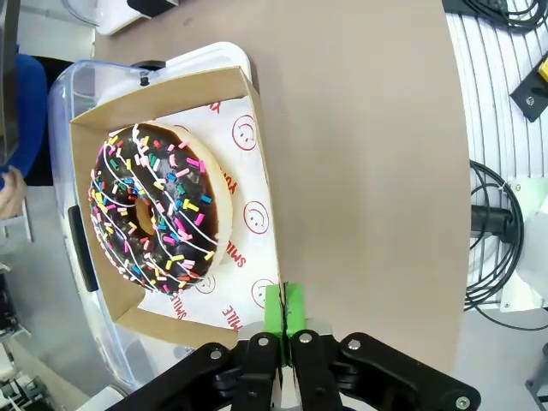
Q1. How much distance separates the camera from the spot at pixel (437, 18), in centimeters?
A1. 28.5

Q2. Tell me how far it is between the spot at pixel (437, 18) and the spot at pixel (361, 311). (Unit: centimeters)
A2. 39.0

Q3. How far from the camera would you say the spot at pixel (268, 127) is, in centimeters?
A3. 38.9

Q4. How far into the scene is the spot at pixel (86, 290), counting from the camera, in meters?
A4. 0.303

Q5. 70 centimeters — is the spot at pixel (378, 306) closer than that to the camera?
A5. yes

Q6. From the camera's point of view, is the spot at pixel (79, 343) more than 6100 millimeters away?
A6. no

